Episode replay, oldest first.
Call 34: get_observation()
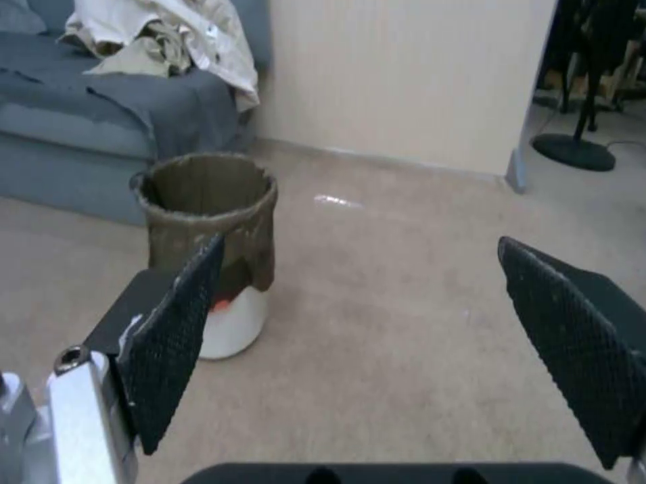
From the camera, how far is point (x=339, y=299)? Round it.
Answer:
approx. 0.8 m
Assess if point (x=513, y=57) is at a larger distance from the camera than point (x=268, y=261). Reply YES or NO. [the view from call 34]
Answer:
YES
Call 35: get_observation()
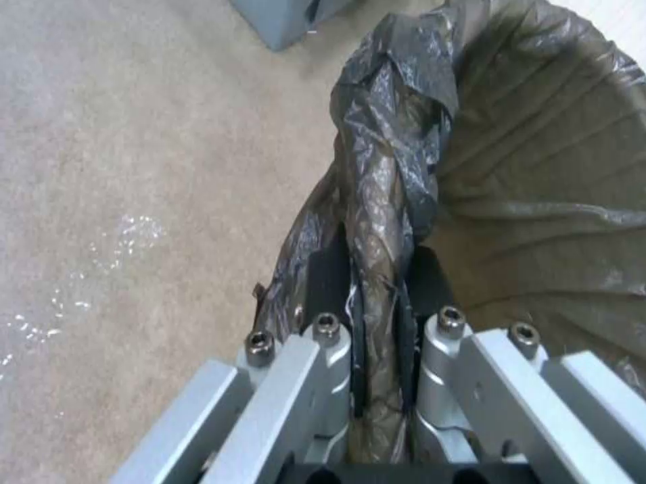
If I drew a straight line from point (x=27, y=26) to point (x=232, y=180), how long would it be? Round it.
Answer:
approx. 0.3 m
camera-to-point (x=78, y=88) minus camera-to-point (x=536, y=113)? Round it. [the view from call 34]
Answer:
approx. -1.5 m
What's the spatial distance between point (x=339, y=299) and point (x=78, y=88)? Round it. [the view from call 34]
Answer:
approx. 0.8 m
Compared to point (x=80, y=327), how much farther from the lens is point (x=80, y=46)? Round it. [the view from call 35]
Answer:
approx. 0.1 m
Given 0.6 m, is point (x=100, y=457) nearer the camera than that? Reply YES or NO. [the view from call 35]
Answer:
YES
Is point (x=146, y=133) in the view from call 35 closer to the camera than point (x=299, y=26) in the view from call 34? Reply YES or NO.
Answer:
YES
